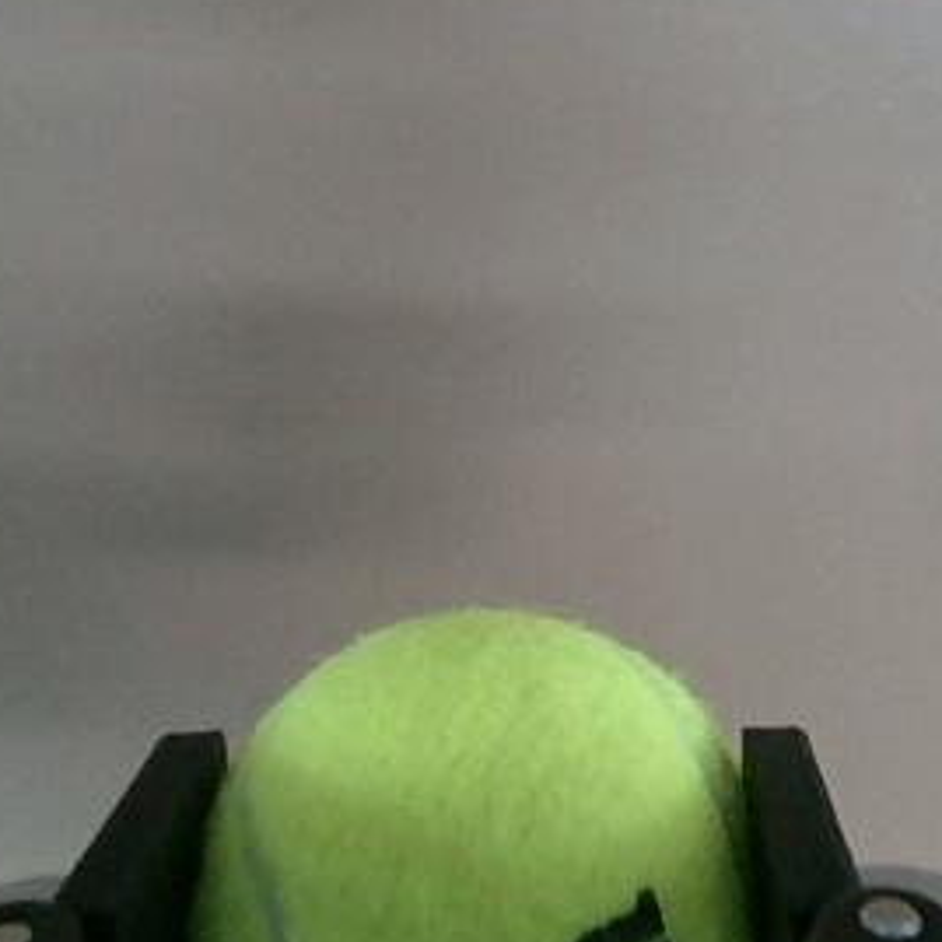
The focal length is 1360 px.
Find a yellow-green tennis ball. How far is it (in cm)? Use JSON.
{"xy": [474, 915], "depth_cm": 12.0}
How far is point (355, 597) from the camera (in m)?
0.346
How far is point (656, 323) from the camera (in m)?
0.317
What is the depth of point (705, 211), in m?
0.308
